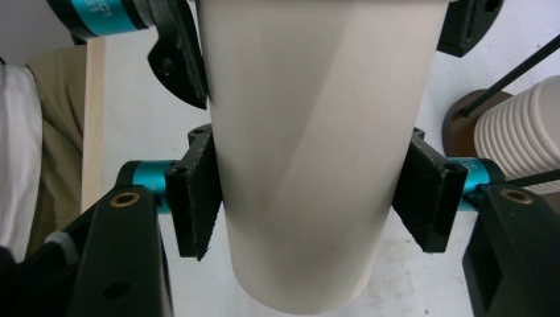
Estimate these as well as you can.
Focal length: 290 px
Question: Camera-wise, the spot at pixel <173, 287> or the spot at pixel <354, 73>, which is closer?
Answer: The spot at pixel <354, 73>

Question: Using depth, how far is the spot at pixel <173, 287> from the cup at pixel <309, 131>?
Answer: 6 in

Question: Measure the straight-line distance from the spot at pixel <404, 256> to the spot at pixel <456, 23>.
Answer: 7 in

